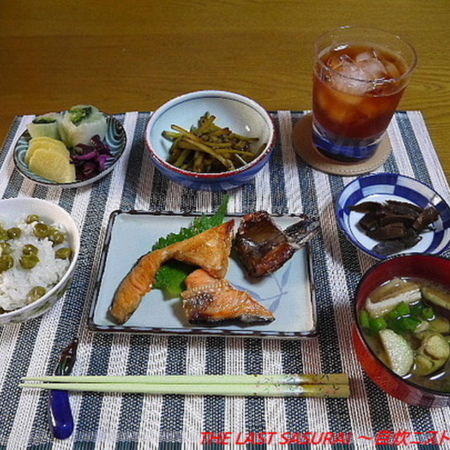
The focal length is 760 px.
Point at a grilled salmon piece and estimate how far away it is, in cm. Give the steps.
Position in the image: (183, 251)
Endpoints: (110, 307), (232, 233)
Size in pixels = sqrt((232 - 110)**2 + (307 - 233)**2) = 143 px
Real size ~ 10.8 cm
Distance = focal length * real size / size in pixels = 760 * 10.8 / 143 = 57.4 cm
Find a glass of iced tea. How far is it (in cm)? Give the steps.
Position in the image: (356, 89)
Endpoints: (337, 159), (375, 29)
Size in pixels = sqrt((375 - 337)**2 + (159 - 29)**2) = 135 px
Real size ~ 11.6 cm
Distance = focal length * real size / size in pixels = 760 * 11.6 / 135 = 65.3 cm
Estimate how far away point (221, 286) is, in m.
0.56
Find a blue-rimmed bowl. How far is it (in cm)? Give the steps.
Position in the image: (226, 117)
Endpoints: (145, 138), (272, 130)
Size in pixels = sqrt((272 - 145)**2 + (138 - 130)**2) = 127 px
Real size ~ 11.3 cm
Distance = focal length * real size / size in pixels = 760 * 11.3 / 127 = 67.6 cm
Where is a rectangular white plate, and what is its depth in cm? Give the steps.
Position in the image: (169, 312)
Endpoints: (99, 268), (314, 304)
Size in pixels = sqrt((314 - 99)**2 + (304 - 268)**2) = 218 px
Real size ~ 16.5 cm
Distance = focal length * real size / size in pixels = 760 * 16.5 / 218 = 57.5 cm
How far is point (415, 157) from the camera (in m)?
0.69
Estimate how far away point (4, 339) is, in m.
0.57
